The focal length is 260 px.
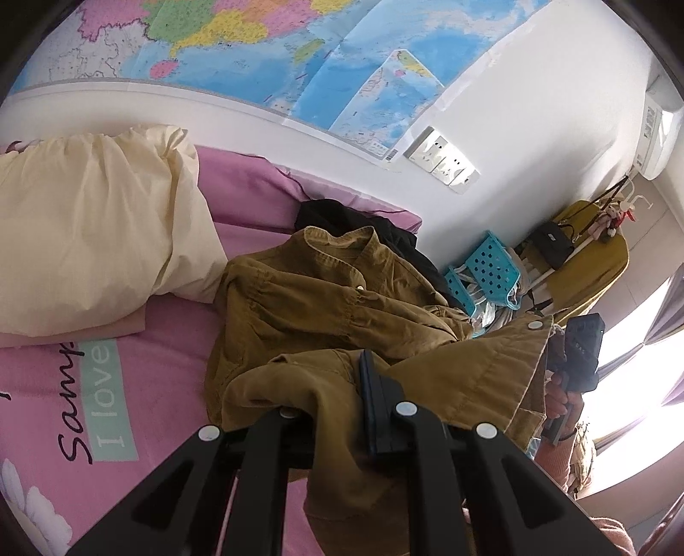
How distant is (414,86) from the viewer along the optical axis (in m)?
0.326

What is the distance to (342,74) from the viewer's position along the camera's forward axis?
282 mm

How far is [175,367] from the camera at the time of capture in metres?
0.211

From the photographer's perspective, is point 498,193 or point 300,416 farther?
point 498,193

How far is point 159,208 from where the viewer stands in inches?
7.24

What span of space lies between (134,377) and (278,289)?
0.171 meters

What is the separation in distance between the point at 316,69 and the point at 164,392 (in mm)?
432

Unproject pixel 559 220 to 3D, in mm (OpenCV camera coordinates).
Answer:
(1030, -344, 902)

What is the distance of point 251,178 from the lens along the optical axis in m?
0.376

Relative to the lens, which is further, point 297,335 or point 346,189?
point 346,189

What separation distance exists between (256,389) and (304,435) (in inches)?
1.24

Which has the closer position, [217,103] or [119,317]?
[119,317]

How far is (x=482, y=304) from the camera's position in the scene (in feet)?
3.095

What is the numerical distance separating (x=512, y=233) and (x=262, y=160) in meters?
1.068

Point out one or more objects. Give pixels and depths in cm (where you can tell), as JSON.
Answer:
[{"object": "teal basket", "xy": [492, 265], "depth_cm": 87.0}, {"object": "cream pillow", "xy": [94, 231]}, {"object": "large mustard-brown jacket", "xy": [325, 312], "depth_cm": 26.9}, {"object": "pink bed sheet", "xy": [163, 385], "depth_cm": 19.4}]

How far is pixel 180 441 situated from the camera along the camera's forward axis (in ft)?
0.580

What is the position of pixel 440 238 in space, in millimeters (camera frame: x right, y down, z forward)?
(316, -178, 811)

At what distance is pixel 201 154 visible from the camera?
306mm
